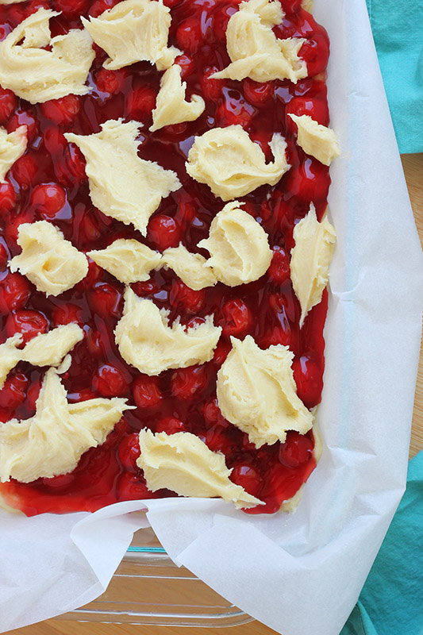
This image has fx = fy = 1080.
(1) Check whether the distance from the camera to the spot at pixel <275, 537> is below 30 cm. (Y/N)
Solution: N
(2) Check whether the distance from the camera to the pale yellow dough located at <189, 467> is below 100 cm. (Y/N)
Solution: Y
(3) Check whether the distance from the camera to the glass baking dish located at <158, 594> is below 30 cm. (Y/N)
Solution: N
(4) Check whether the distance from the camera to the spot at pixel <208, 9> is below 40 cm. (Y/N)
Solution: N
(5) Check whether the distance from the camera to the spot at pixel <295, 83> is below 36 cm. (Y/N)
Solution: N
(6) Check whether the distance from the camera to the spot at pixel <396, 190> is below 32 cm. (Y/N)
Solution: N
